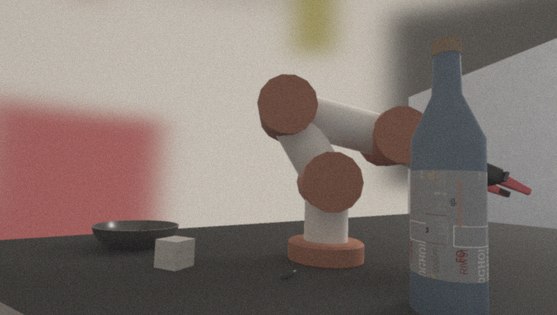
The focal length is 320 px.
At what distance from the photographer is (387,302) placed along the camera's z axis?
36.6 cm

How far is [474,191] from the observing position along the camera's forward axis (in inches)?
12.75

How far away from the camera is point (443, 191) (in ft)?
1.079

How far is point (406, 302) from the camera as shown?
369mm

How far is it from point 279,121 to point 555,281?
47.7 centimetres

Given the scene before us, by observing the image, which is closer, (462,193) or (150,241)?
(462,193)

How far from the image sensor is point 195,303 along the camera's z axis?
1.126ft

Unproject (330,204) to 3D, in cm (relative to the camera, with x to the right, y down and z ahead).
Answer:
(8.2, 7.5, 51.5)

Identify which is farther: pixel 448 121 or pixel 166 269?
pixel 166 269

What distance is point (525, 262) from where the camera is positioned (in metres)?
0.606

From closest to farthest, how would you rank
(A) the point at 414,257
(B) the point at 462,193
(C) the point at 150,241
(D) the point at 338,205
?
1. (B) the point at 462,193
2. (A) the point at 414,257
3. (D) the point at 338,205
4. (C) the point at 150,241

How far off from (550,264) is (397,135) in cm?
37.8

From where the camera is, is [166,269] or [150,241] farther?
[150,241]

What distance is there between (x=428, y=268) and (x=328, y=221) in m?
0.210

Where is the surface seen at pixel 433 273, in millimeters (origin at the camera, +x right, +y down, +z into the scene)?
(157, 118, 328)

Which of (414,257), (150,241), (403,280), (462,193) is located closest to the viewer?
(462,193)

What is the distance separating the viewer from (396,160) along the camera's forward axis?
1.788 ft

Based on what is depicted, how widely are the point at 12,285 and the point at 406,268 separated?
54.3 centimetres

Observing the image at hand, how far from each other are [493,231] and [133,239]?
1076 millimetres

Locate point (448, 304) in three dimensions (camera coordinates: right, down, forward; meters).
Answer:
(0.168, 0.145, 0.318)

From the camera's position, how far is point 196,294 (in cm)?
37.1

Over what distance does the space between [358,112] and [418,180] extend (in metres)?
0.239

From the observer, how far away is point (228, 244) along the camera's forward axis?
26.37 inches
